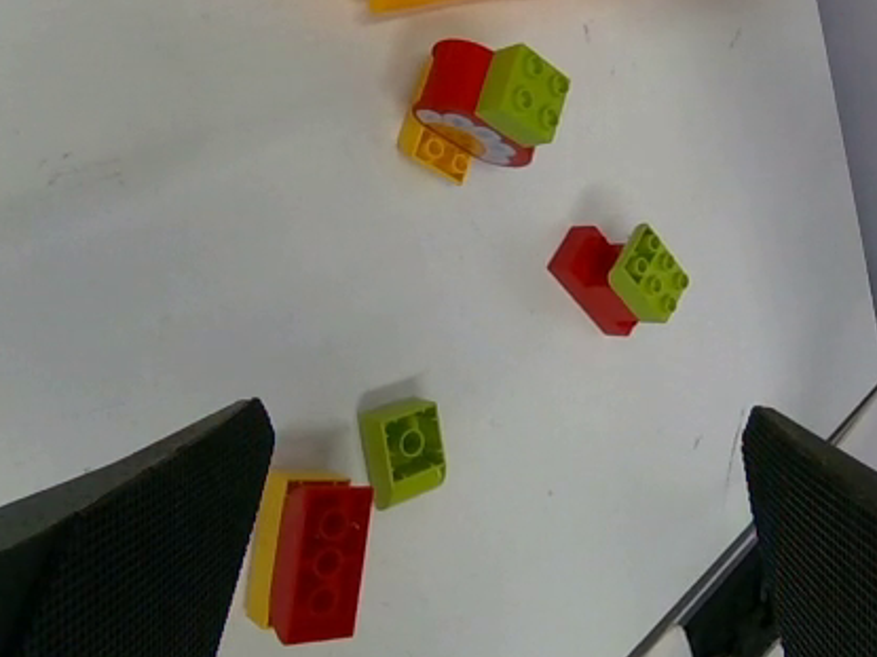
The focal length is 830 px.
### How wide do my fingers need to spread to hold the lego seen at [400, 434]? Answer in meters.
0.037 meters

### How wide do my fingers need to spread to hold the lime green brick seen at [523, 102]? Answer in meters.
0.037 meters

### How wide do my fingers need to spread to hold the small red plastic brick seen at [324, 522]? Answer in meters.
0.035 meters

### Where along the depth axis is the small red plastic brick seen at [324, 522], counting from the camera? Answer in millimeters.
341 millimeters

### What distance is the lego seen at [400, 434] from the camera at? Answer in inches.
15.2 inches

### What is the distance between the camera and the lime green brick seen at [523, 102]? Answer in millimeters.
354 millimeters

